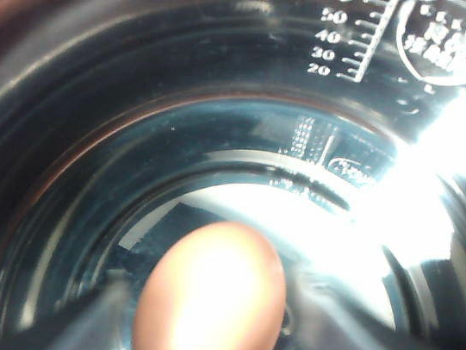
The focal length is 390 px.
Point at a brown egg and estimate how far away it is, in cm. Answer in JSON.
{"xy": [209, 315], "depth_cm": 10.2}
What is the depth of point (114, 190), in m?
0.16
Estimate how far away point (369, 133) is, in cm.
13.8
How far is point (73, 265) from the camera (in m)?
0.15
